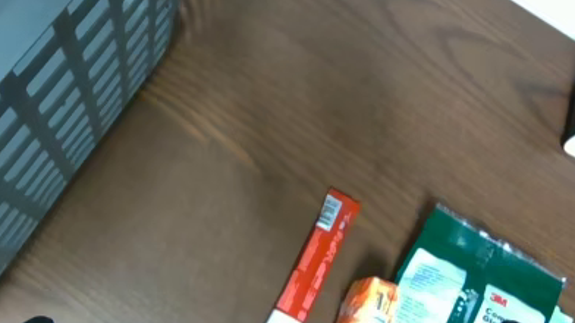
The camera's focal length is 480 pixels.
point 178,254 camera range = 16.2 inches
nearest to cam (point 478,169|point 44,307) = point 44,307
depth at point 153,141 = 17.2 inches
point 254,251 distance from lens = 16.8 inches
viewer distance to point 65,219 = 15.8 inches
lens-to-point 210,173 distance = 17.3 inches
